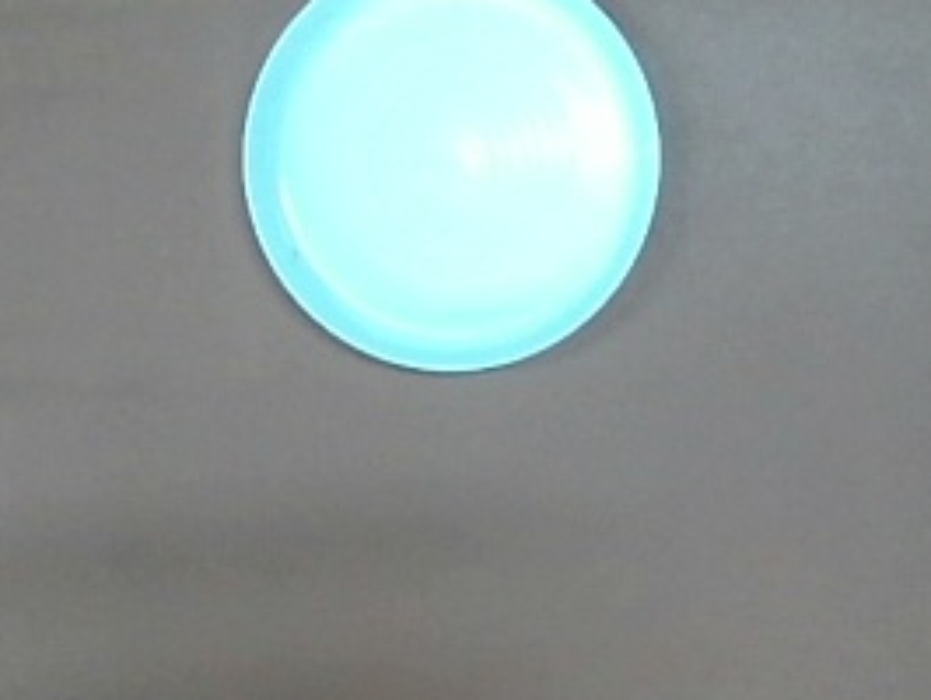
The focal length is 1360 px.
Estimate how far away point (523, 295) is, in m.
0.621
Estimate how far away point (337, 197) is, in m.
0.618
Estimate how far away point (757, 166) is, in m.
0.610
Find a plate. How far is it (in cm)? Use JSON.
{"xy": [453, 117], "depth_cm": 61.1}
